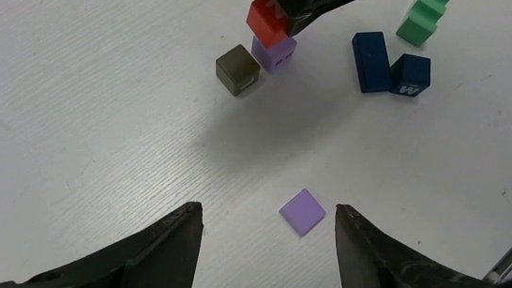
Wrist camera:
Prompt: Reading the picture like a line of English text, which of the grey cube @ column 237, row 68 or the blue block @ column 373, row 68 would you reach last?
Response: the blue block

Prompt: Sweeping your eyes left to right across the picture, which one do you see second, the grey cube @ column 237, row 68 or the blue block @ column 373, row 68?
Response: the blue block

